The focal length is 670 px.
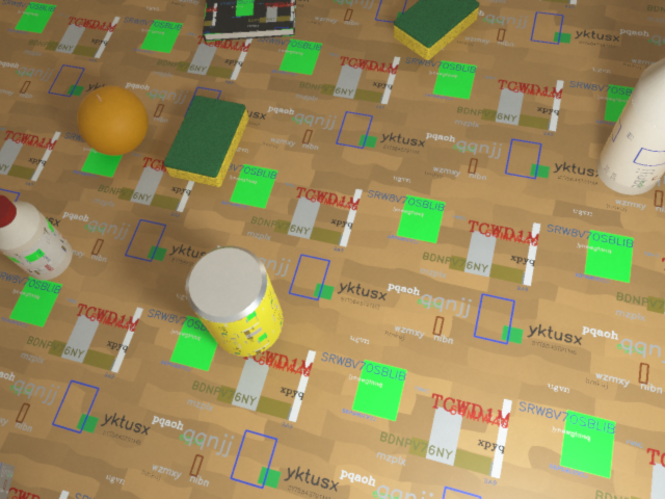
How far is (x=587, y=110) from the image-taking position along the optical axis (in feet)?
2.516

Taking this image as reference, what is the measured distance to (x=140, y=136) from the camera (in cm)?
75.9

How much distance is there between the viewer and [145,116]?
0.762 m

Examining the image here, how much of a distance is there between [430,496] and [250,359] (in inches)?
8.37

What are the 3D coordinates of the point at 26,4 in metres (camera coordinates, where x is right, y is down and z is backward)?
(-0.426, -0.341, -0.911)

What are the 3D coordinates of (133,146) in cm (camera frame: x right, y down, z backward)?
(-23.0, -11.9, -76.1)

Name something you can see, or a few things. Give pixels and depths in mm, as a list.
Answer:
- bottle (661, 114): 602 mm
- can (235, 300): 578 mm
- sponge (433, 24): 802 mm

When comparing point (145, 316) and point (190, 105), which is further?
point (190, 105)

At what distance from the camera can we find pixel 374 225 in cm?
72.4

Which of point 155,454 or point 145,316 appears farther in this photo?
point 145,316

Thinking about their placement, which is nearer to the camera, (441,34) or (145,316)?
(145,316)

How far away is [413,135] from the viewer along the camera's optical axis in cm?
77.0

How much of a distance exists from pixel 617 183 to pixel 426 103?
22.6cm

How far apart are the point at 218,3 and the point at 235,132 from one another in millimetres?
216

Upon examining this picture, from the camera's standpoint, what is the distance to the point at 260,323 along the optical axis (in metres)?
0.608

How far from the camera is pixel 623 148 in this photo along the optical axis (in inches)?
26.22

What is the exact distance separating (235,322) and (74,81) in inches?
18.05

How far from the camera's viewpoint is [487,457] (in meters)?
0.614
